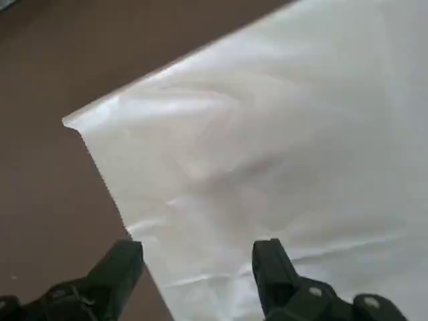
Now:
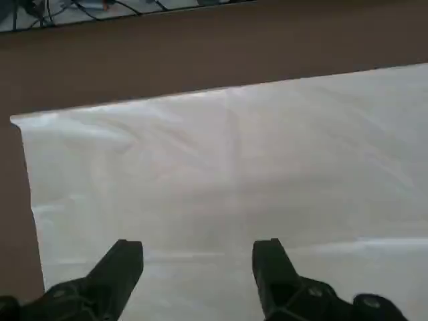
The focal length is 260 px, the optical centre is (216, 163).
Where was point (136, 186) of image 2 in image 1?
[255, 168]
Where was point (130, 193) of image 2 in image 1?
[249, 180]
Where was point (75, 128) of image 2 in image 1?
[147, 108]
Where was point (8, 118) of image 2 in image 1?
[61, 121]
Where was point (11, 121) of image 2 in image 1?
[65, 125]
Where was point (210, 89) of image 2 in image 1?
out of view
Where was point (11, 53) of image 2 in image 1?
[31, 29]
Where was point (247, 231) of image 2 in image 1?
out of view
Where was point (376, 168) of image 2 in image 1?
out of view
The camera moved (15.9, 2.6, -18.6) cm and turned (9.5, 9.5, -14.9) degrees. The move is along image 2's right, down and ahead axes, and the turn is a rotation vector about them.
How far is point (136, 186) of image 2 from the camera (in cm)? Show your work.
Same point in image 1: (255, 168)
Lens distortion: small
Without the rotation = (255, 168) rotated by (-9.5, -9.5, 14.9) degrees = (204, 215)
Shift in x = 204 − 136 = 68 px
Pixels from centre = 204 − 216 = -12 px
Depth = (focal length × move right − pixels from centre × move ahead) / shift = (260 × 15.9 − (-12) × (-18.6)) / 68 = (4134 − 223.2) / 68 = 3910.8 / 68 = 57.5 cm
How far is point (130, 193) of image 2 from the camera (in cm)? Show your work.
Same point in image 1: (249, 180)
Lens distortion: small
Without the rotation = (249, 180) rotated by (-9.5, -9.5, 14.9) degrees = (195, 226)
Shift in x = 195 − 130 = 65 px
Pixels from centre = 195 − 216 = -21 px
Depth = (focal length × move right − pixels from centre × move ahead) / shift = (260 × 15.9 − (-21) × (-18.6)) / 65 = (4134 − 390.6) / 65 = 3743.4 / 65 = 57.6 cm
